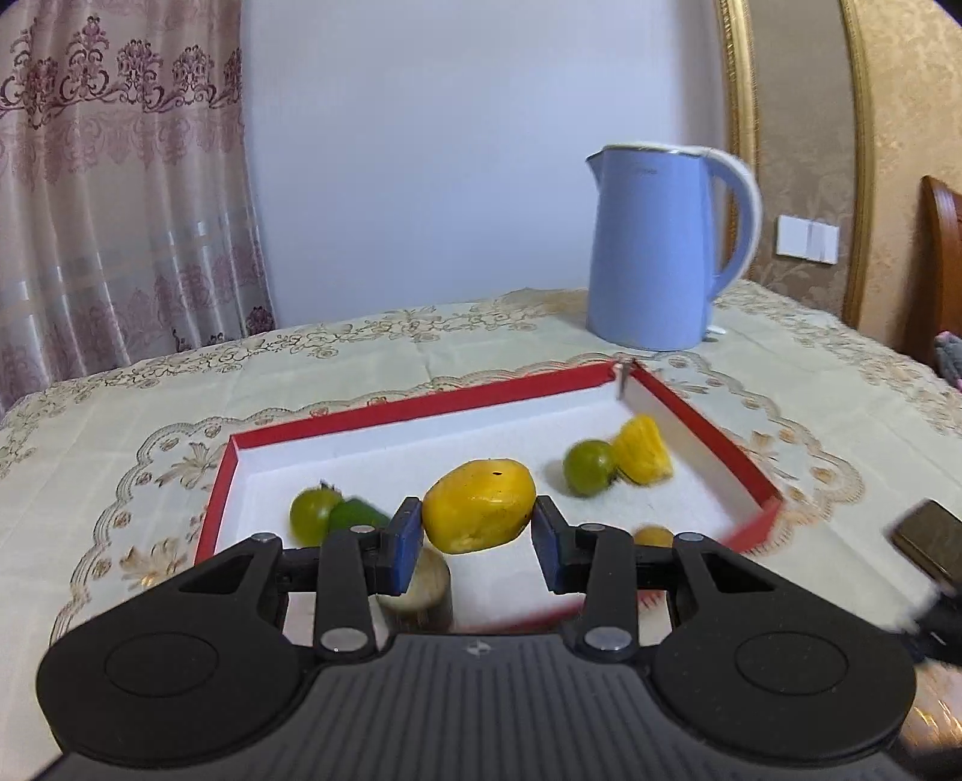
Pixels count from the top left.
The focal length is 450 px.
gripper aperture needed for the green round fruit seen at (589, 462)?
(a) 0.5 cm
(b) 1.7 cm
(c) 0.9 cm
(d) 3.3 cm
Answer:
d
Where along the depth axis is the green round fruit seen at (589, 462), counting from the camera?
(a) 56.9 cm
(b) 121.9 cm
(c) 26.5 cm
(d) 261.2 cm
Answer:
c
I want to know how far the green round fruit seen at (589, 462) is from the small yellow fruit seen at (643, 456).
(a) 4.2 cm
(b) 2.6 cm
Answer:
a
